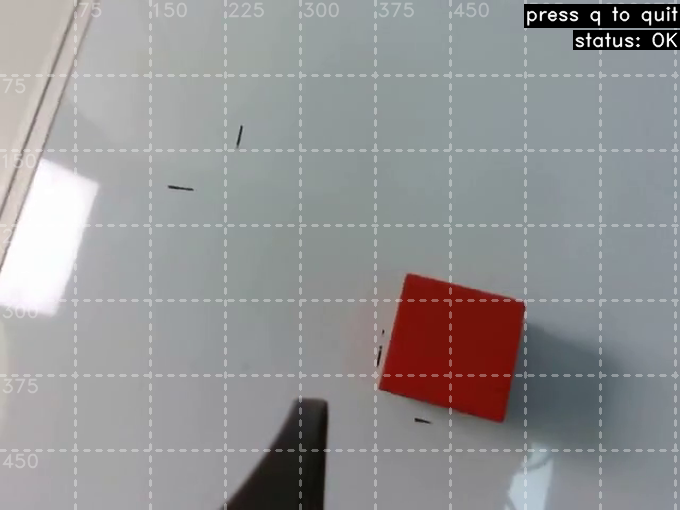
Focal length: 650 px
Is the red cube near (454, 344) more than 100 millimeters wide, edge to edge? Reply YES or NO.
NO
